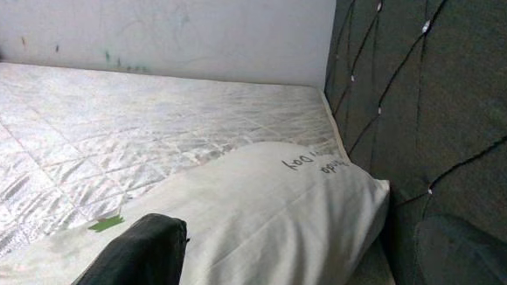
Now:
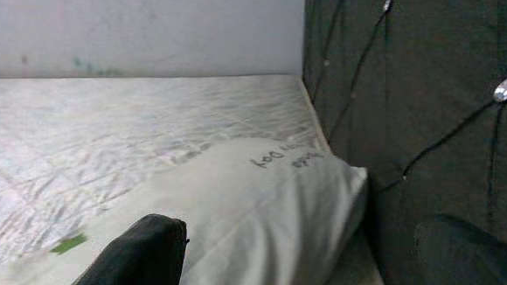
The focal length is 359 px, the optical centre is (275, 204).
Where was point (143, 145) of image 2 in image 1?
[168, 140]
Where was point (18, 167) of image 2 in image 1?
[47, 150]
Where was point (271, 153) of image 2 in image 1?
[301, 157]
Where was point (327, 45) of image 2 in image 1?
[355, 61]
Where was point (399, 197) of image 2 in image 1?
[423, 209]
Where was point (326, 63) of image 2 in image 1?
[352, 78]
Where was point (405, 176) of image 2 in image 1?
[431, 189]
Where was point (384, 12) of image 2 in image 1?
[422, 33]
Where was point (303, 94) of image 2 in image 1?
[325, 107]
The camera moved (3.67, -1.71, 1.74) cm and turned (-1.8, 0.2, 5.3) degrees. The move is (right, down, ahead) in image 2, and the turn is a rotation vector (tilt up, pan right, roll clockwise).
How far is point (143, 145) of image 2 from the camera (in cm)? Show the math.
Same point in image 1: (168, 140)
Lens distortion: small
Corrected for the turn = (168, 140) rotated by (1.8, -0.2, -5.3) degrees = (160, 139)
Parallax in x = 160 − 143 = 17 px
Pixels from centre = 160 − 275 = -115 px
Depth = (focal length × move right − pixels from centre × move ahead) ÷ parallax = (359 × 3.67 − (-115) × 1.74) ÷ 17 = (1317.53 − (-200.1)) ÷ 17 = 1517.63 ÷ 17 = 89.3 cm
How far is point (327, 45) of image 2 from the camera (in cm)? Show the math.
Same point in image 1: (355, 61)
Lens distortion: small
Corrected for the turn = (355, 61) rotated by (1.8, -0.2, -5.3) degrees = (341, 41)
Parallax in x = 341 − 327 = 14 px
Pixels from centre = 341 − 275 = 66 px
Depth = (focal length × move right − pixels from centre × move ahead) ÷ parallax = (359 × 3.67 − 66 × 1.74) ÷ 14 = (1317.53 − 114.84) ÷ 14 = 1202.69 ÷ 14 = 85.9 cm
